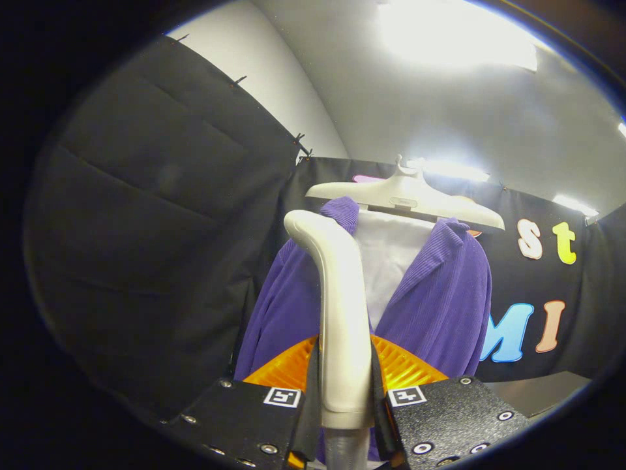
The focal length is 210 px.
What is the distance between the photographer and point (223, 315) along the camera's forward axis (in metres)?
0.752

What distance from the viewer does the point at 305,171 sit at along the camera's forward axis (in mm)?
1259

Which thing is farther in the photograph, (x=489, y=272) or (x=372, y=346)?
(x=489, y=272)

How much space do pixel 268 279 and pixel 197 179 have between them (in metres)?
0.541

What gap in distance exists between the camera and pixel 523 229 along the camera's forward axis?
0.638m

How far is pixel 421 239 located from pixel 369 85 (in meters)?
2.264

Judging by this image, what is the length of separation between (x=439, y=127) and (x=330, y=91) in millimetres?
1326

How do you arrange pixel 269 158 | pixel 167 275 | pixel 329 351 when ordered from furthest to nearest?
pixel 269 158
pixel 167 275
pixel 329 351

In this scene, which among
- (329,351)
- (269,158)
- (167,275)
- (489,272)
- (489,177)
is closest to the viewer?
(329,351)

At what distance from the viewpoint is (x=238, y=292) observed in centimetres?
82.2

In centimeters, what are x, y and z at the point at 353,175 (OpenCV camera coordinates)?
(22.1, -39.5, 116.9)

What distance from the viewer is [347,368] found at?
9.0 cm

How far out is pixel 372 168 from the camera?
3.302 feet

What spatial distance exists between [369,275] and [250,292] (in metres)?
0.694

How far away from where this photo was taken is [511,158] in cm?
158.4

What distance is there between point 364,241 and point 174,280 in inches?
25.48

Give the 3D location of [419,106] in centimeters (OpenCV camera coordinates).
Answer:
(104.5, -159.5, 165.3)

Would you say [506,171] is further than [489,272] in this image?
Yes

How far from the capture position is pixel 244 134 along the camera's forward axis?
2.669 feet

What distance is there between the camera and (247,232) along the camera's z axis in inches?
36.60

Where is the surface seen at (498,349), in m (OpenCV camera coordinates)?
(0.689, 0.507, 0.461)

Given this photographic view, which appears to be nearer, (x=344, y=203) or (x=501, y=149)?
(x=344, y=203)

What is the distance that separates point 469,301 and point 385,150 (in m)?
2.966
